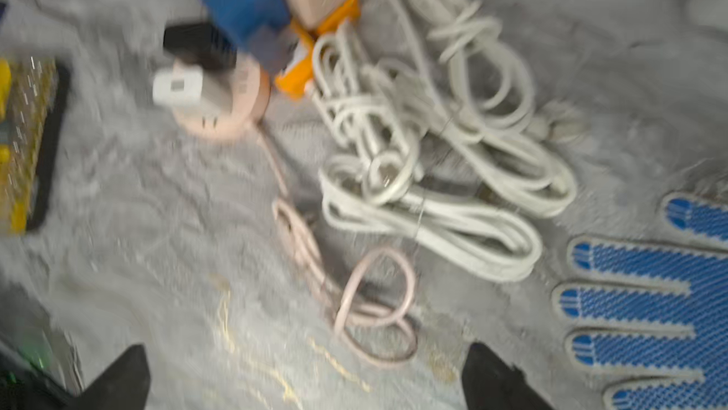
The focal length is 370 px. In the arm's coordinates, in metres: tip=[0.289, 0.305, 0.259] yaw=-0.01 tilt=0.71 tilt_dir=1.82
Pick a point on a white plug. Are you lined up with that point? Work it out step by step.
White plug: at (187, 89)
Going straight down, the gripper lands at: (374, 282)
Offset right in the picture ≈ -0.153 m
Offset up in the picture ≈ 0.152 m
Picture right, in the arm's axes = (cos(yaw), sin(yaw)) = (cos(-0.01), sin(-0.01)) = (1.000, -0.010)
Picture up, in the arm's axes = (-sin(yaw), cos(yaw)) = (0.010, 1.000)
Move = offset right × picture right + offset up × picture up = -0.153 × (1.000, -0.010) + 0.152 × (0.010, 1.000) = (-0.151, 0.154) m
Target = tip + move = (0.289, 0.305) + (-0.151, 0.154) = (0.138, 0.459) m
Distance to move = √((-0.151)² + 0.154²) = 0.216 m
Lined up (within 0.02 m)? 0.216 ≥ 0.02, so no
